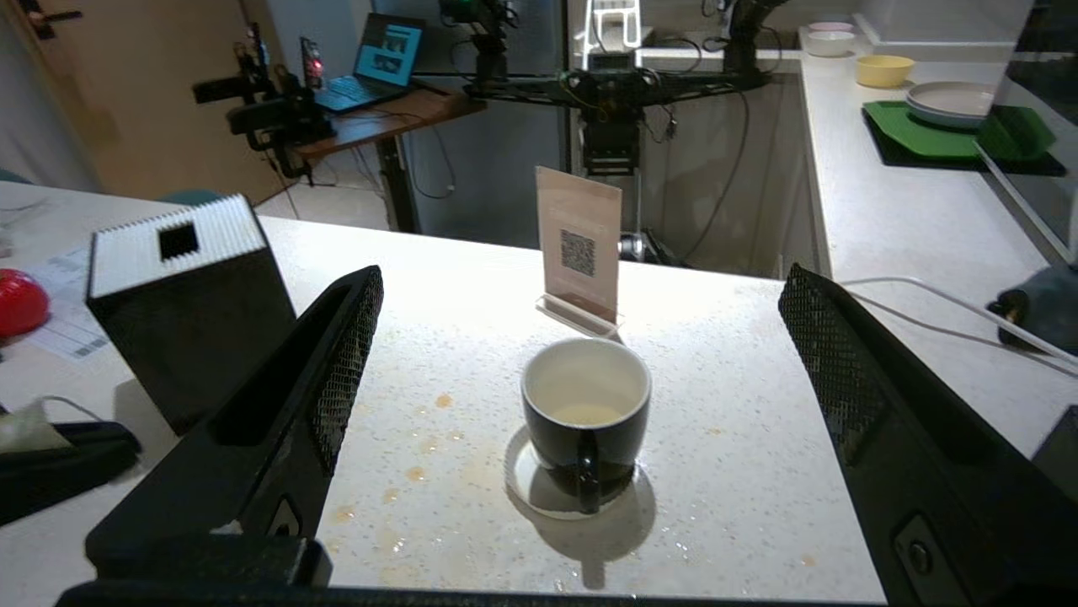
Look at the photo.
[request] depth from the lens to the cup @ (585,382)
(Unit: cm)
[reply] 40.3 cm
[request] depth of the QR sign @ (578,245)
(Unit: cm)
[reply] 54.7 cm
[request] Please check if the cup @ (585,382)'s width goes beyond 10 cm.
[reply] No
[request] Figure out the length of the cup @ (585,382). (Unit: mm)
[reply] 128 mm
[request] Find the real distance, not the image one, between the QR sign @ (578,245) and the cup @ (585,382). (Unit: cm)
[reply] 18.7 cm
